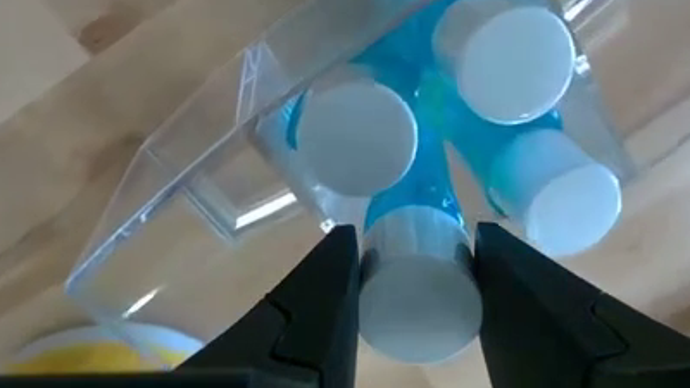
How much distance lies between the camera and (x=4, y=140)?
0.631 ft

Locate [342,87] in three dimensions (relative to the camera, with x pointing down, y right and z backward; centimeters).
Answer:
(-1.7, 0.0, -9.0)

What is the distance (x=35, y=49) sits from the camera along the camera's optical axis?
179 mm

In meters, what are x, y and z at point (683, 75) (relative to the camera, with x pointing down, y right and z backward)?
(-0.047, 0.133, -0.211)

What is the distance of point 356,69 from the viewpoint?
97mm

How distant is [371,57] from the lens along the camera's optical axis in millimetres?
106

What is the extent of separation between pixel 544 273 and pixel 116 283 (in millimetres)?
187

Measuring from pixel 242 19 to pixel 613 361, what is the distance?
156 mm

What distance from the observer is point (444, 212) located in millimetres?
105

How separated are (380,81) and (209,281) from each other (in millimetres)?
159

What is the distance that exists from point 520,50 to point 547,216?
35mm

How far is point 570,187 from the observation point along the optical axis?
107mm

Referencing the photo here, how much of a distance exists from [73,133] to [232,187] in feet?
0.185

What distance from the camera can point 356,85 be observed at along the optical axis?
0.296 ft

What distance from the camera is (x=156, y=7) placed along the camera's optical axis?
0.177 metres

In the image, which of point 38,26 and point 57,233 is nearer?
point 38,26

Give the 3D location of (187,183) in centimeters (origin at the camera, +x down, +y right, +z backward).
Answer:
(-0.4, -5.7, -20.7)

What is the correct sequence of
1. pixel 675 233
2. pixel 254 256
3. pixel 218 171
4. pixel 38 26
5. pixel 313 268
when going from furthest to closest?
1. pixel 675 233
2. pixel 254 256
3. pixel 218 171
4. pixel 38 26
5. pixel 313 268

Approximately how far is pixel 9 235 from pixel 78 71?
70 mm

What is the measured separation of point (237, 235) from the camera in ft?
0.724

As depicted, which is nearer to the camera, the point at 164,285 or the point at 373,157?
the point at 373,157

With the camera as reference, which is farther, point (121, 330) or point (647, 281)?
point (647, 281)

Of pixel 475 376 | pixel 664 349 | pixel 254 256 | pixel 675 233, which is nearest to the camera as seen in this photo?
pixel 664 349
